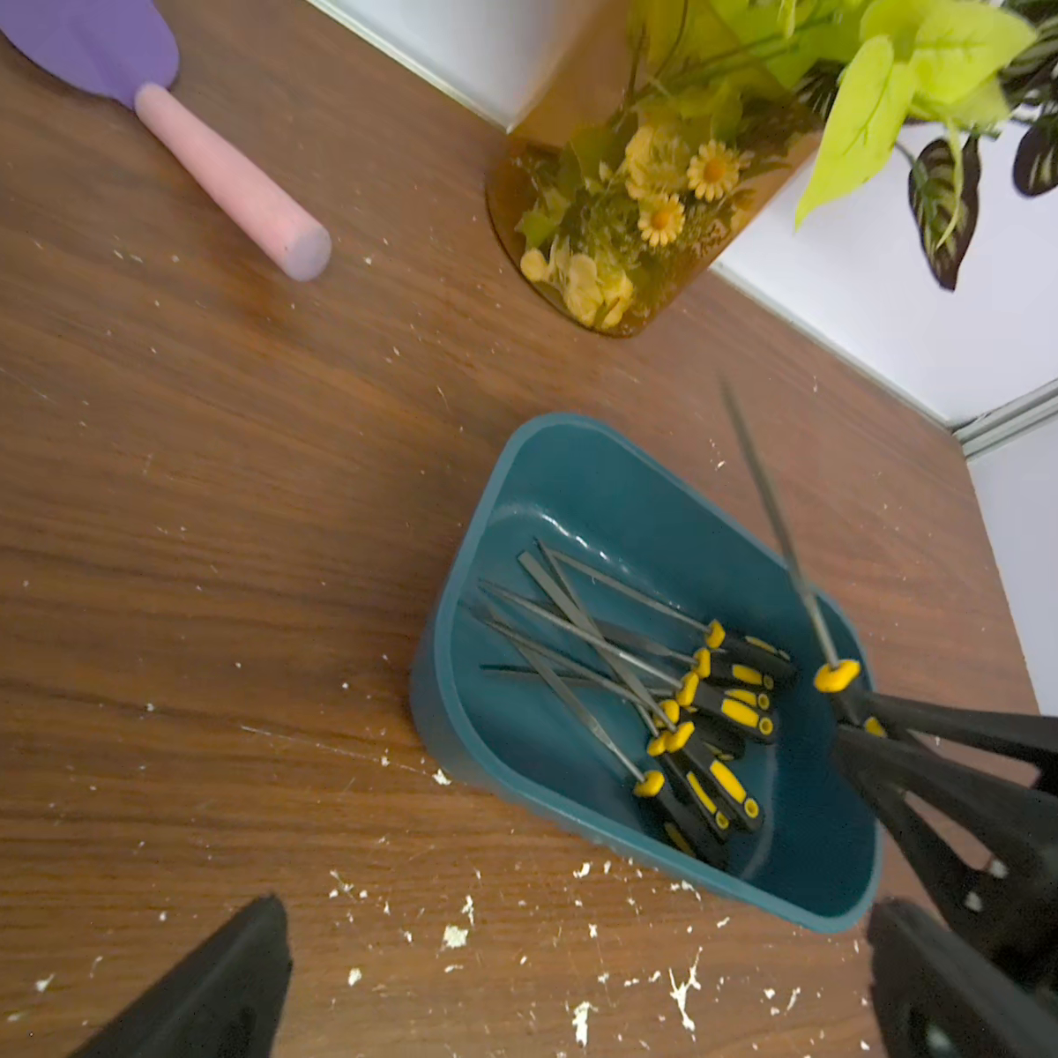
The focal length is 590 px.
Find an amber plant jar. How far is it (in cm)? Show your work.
Pixel: (666, 134)
Endpoints: (560, 71), (756, 212)
Apparent span = √((756 − 560)² + (212 − 71)²) = 241 px
Physical span ≈ 13.0 cm
Distance = focal length × physical span ÷ apparent span = 590 × 13.0 ÷ 241 = 31.8 cm
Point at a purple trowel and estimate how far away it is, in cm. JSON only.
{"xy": [102, 46], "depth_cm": 26.8}
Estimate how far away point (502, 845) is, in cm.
25.9
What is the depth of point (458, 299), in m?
0.346
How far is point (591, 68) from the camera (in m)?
0.313
